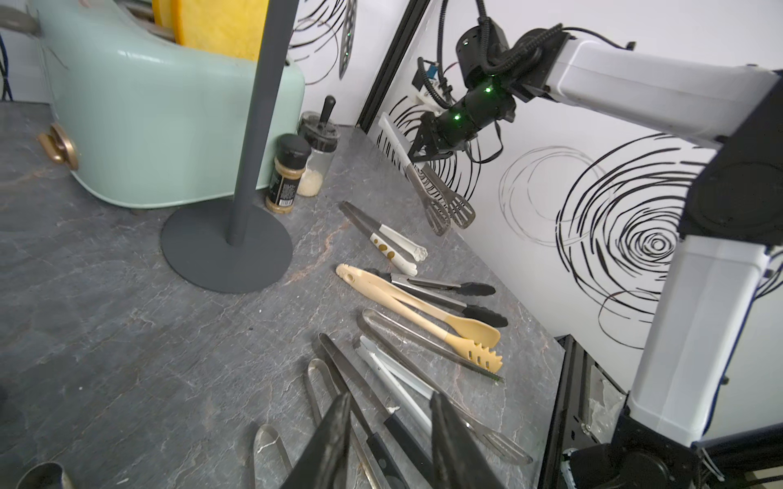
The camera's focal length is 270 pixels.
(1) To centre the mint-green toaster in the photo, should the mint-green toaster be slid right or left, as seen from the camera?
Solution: right
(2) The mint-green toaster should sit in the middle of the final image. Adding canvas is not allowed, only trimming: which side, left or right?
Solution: right
